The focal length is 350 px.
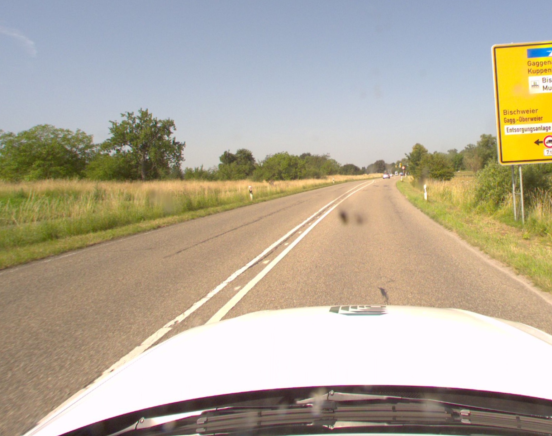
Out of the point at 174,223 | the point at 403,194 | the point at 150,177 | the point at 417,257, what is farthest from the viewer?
the point at 150,177

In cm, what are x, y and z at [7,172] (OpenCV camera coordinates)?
(-2872, -535, 4573)

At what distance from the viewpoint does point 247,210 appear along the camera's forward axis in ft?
54.0

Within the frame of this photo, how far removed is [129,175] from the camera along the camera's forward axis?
46880 mm

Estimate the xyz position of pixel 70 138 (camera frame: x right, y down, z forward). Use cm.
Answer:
(-2398, -986, 4767)

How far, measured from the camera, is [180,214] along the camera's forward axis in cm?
1474

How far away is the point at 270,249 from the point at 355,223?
4347mm

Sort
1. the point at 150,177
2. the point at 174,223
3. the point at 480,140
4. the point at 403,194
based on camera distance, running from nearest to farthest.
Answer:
the point at 480,140, the point at 174,223, the point at 403,194, the point at 150,177

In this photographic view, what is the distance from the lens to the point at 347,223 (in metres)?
11.2

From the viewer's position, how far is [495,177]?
1201 centimetres

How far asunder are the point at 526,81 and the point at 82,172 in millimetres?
54862

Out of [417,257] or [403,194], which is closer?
[417,257]

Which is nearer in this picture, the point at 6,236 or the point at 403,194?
the point at 6,236

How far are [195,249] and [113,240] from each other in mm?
2837

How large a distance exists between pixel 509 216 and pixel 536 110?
3369 mm

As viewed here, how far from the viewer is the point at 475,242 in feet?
22.4

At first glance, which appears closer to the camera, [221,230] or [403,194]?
[221,230]

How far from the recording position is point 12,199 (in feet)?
82.3

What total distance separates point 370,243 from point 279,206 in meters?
10.8

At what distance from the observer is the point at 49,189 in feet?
95.3

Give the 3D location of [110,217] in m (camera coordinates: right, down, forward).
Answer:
(-5.17, -0.10, 12.88)

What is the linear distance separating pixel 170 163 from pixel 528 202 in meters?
40.4

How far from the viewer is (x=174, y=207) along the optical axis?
1668 cm
